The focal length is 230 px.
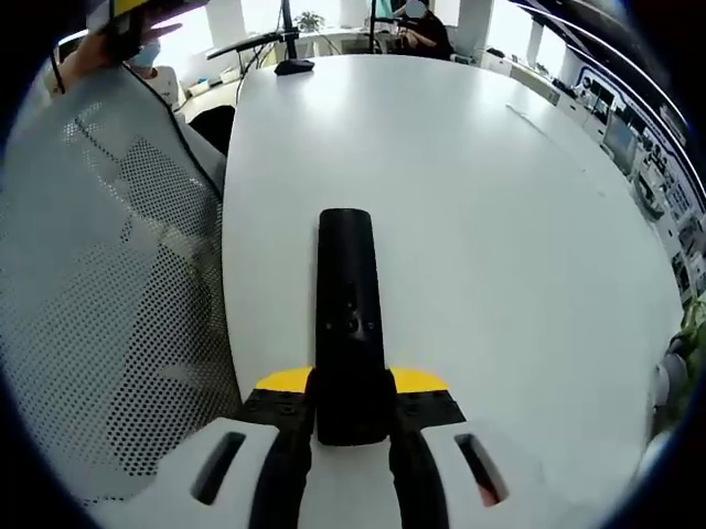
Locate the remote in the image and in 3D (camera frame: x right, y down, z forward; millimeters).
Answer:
(349, 320), at (-1, 30, 124)

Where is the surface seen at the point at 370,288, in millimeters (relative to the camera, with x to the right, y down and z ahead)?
(11, 14, 135)

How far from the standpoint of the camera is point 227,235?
0.169 m

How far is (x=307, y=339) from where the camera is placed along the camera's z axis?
13.3 cm

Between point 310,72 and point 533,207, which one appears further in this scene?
point 310,72

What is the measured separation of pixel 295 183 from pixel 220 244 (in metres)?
0.088

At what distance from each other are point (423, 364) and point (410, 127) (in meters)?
0.271

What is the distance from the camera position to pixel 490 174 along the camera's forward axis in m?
0.211

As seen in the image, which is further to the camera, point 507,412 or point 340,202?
point 340,202

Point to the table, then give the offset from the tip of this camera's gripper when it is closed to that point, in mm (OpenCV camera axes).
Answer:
[474,220], offset (96, -93, 51)

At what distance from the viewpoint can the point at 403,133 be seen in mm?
245

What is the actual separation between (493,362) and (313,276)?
13.6 centimetres

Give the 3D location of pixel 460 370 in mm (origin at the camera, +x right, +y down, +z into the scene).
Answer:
(69, 66, 122)

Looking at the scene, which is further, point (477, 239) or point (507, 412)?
point (477, 239)

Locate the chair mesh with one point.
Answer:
[98, 310]

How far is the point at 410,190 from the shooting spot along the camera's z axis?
19.4cm

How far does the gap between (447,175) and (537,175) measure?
0.158 metres

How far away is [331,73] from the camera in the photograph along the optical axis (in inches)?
15.51

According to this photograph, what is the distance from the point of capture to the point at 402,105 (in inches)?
11.49

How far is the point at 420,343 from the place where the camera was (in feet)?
0.435
